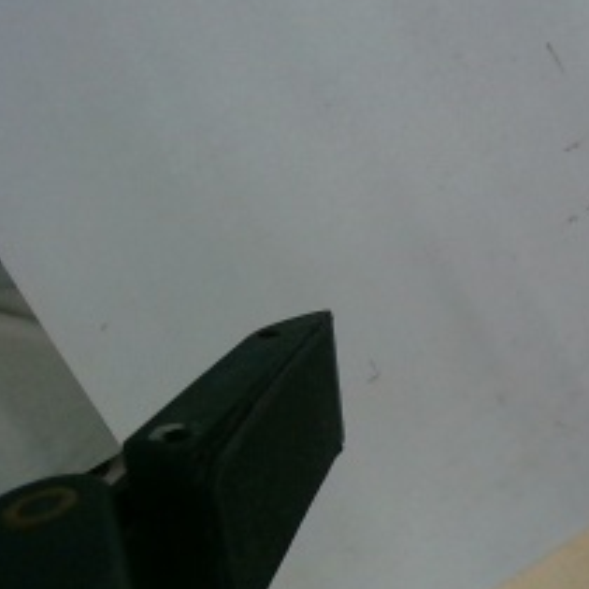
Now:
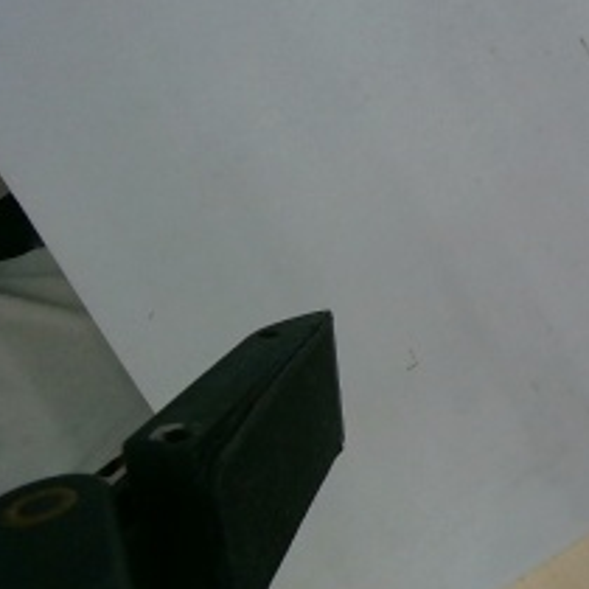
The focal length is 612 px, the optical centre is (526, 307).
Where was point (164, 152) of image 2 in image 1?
[121, 162]
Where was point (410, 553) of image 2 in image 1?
[373, 570]
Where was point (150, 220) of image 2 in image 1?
[106, 230]
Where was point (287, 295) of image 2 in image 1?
[247, 307]
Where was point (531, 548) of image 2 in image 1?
[497, 564]
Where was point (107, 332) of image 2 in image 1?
[62, 344]
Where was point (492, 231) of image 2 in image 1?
[456, 240]
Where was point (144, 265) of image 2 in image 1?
[100, 276]
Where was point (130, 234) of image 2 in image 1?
[86, 244]
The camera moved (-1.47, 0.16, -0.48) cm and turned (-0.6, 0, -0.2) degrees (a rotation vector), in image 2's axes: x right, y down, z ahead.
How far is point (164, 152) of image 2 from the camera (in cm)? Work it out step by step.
Match in image 1: (121, 162)
Lens distortion: small
Without the rotation = (121, 162) rotated by (0.6, 0, 0.2) degrees = (120, 154)
Disparity in x = 120 - 164 = -44 px
Pixels from centre = 120 - 526 = -406 px
Depth = (focal length · move right - pixels from centre · move ahead) / disparity = (612 · (-1.47) - (-406) · (-0.48)) / (-44) = (-899.64 - 194.88) / (-44) = -1094.52 / (-44) = 24.9 cm
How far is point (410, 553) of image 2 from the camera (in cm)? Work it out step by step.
Match in image 1: (373, 570)
Lens distortion: small
Without the rotation = (373, 570) rotated by (0.6, 0, 0.2) degrees = (373, 562)
Disparity in x = 373 - 410 = -37 px
Pixels from centre = 373 - 526 = -153 px
Depth = (focal length · move right - pixels from centre · move ahead) / disparity = (612 · (-1.47) - (-153) · (-0.48)) / (-37) = (-899.64 - 73.44) / (-37) = -973.08 / (-37) = 26.3 cm
